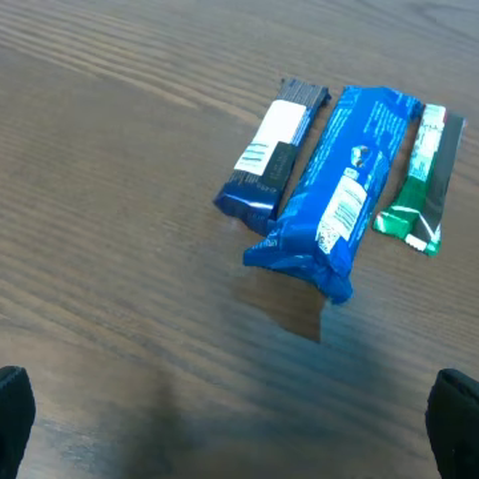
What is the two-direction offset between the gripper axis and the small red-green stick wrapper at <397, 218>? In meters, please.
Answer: right: 0.100 m and down: 0.028 m
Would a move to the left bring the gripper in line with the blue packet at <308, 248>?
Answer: no
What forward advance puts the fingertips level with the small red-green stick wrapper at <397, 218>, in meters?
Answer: approx. 0.162 m
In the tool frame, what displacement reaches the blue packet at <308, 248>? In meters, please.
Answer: right: 0.039 m, down: 0.022 m and forward: 0.114 m
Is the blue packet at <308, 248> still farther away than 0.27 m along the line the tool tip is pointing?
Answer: no
